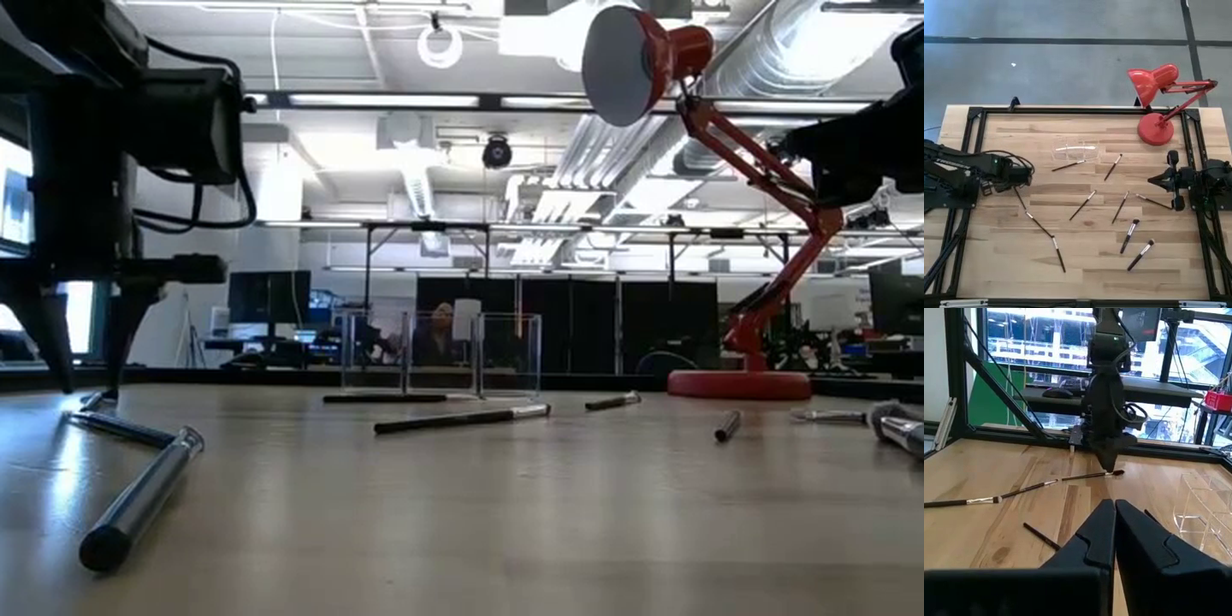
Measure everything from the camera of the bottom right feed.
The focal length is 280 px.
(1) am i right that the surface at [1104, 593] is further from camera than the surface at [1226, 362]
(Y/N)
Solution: N
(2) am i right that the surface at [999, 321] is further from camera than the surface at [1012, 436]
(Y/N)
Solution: Y
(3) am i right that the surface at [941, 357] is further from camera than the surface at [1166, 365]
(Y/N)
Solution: Y
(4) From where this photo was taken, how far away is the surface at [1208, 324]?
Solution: Roughly 3.14 m.
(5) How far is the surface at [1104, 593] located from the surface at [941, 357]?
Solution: I'd say 3.54 m.
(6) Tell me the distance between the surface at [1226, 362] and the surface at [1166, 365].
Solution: Somewhere around 2.34 m.
